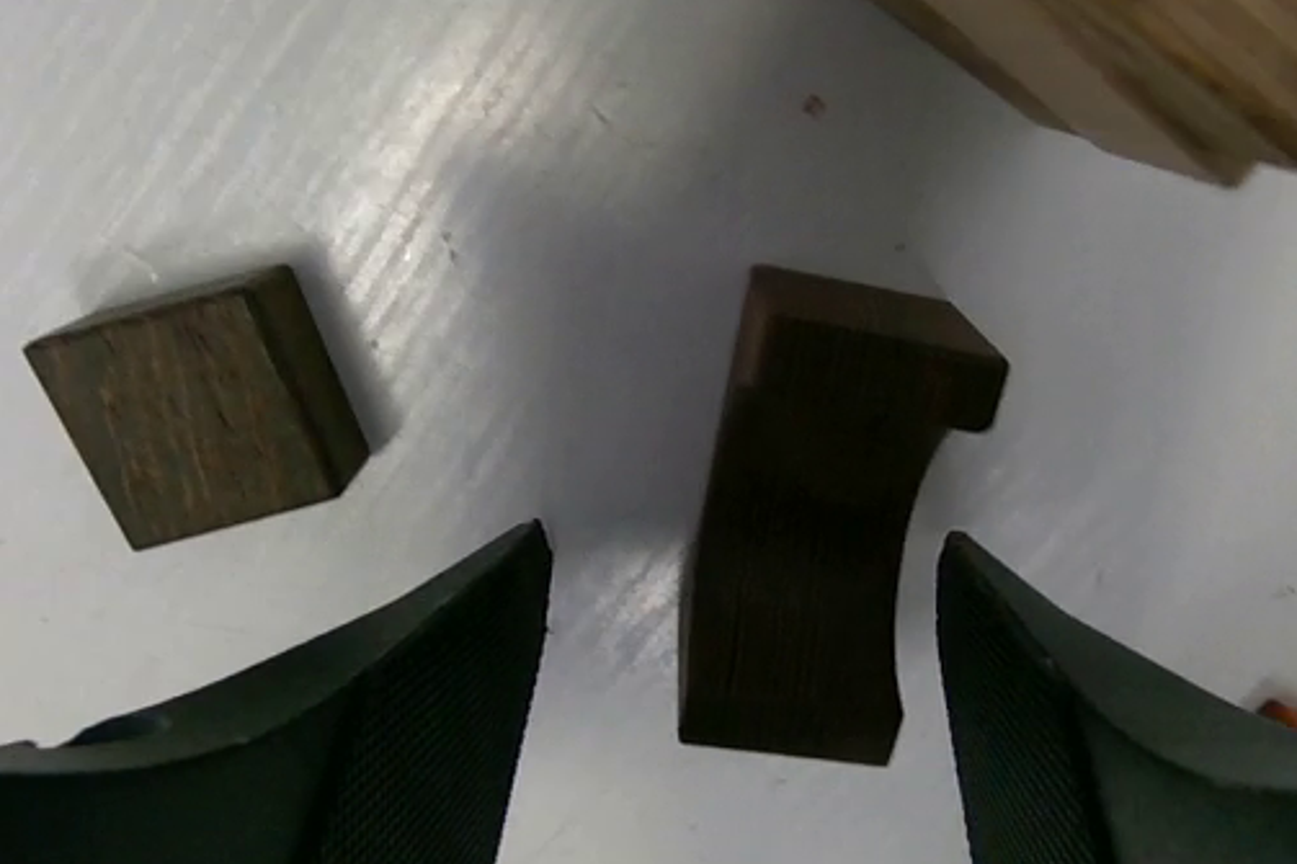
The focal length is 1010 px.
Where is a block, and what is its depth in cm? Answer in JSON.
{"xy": [199, 398], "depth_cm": 12.7}
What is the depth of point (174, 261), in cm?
13.4
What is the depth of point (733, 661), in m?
0.136
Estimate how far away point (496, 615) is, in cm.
12.0
